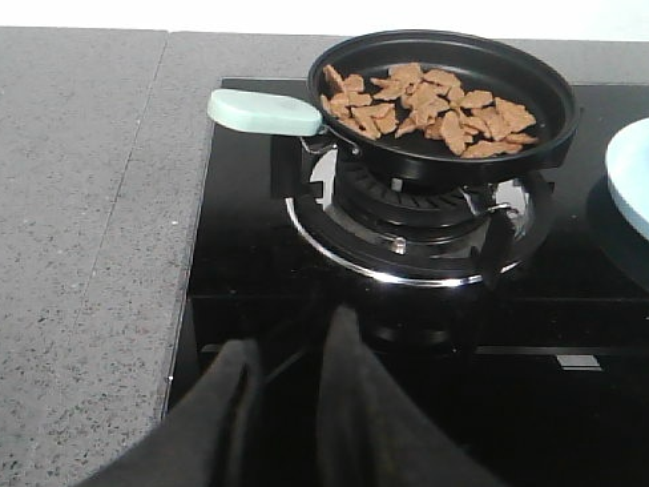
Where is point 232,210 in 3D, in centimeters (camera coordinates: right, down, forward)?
(-6.4, -2.2, 44.5)

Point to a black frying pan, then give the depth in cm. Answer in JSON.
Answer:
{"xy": [543, 148], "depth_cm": 35.7}

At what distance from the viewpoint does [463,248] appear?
0.406 meters

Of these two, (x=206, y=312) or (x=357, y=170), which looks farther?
(x=357, y=170)

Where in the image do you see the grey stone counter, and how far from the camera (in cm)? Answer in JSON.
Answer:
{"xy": [23, 256], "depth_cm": 40.9}

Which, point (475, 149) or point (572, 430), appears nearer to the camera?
point (572, 430)

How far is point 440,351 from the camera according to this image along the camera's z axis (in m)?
0.362

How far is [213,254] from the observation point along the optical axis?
411mm

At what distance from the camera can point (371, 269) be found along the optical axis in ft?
1.307

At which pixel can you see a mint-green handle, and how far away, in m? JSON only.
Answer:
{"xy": [265, 111], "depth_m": 0.324}

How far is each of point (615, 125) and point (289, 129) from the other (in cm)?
33.9

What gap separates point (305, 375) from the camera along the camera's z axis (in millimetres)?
346

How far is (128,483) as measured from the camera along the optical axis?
0.071 metres

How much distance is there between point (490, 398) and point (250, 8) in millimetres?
466

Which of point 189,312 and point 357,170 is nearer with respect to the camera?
point 189,312

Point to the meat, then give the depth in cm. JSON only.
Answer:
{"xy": [435, 97], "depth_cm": 42.4}

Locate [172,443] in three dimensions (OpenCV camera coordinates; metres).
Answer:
(-0.019, 0.025, 0.082)

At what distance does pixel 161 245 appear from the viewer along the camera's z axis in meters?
0.422

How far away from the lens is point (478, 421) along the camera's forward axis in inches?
13.07

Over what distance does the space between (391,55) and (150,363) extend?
0.272 metres

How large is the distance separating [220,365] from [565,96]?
0.357 meters
